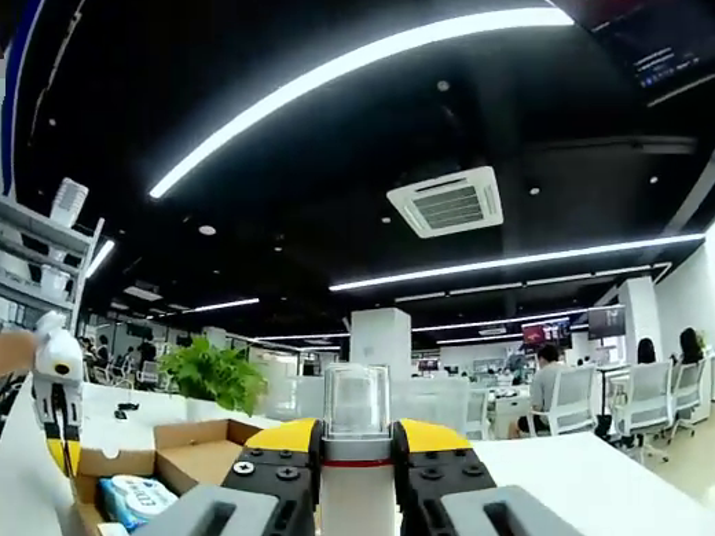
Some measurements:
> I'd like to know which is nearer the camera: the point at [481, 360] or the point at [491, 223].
The point at [491, 223]
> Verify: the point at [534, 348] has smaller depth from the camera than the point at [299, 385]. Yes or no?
No
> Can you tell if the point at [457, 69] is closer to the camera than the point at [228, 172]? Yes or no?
Yes
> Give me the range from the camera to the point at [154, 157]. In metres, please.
About 2.15 m
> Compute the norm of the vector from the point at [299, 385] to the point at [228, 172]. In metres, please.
About 2.01 m
